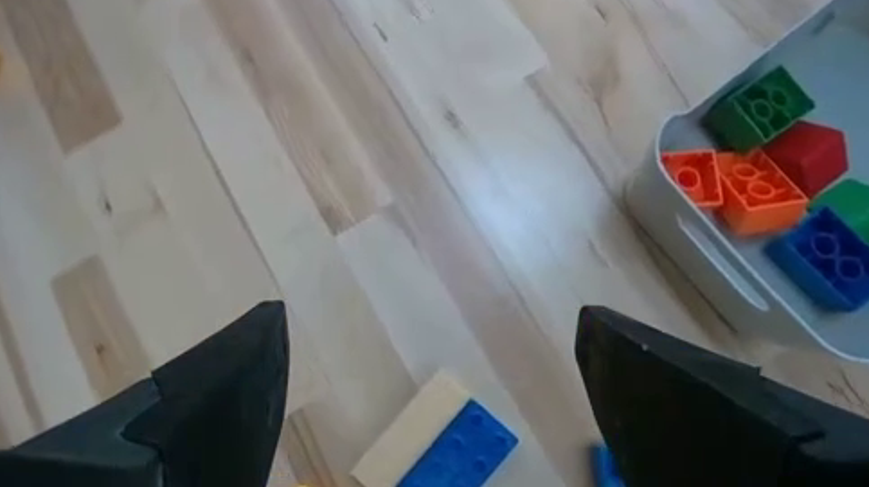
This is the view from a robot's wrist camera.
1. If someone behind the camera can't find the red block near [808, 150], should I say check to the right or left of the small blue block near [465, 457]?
right
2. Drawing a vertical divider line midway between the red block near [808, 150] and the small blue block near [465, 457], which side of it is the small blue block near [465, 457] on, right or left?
left
